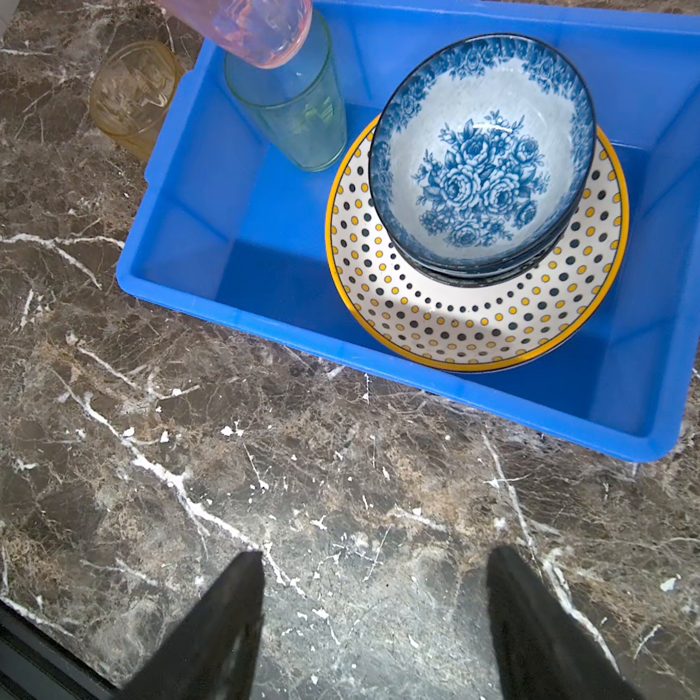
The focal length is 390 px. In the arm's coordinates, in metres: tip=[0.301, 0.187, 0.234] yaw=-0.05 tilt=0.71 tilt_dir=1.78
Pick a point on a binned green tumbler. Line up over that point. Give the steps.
Binned green tumbler: at (295, 121)
Where the gripper would land: (433, 478)
Offset right in the picture: about -0.087 m
Offset up in the picture: about 0.245 m
Picture right, in the arm's axes = (cos(yaw), sin(yaw)) = (cos(-0.05), sin(-0.05)) = (0.999, -0.050)
Picture up, in the arm's axes = (-sin(yaw), cos(yaw)) = (0.050, 0.999)
Move = offset right * picture right + offset up * picture up = -0.087 * (0.999, -0.050) + 0.245 * (0.050, 0.999) = (-0.075, 0.249) m
Target = tip + move = (0.301, 0.187) + (-0.075, 0.249) = (0.226, 0.436) m
Distance to move = sqrt((-0.075)^2 + 0.249^2) = 0.260 m
Lined up already (within 0.02 m)? 0.260 >= 0.02, so no
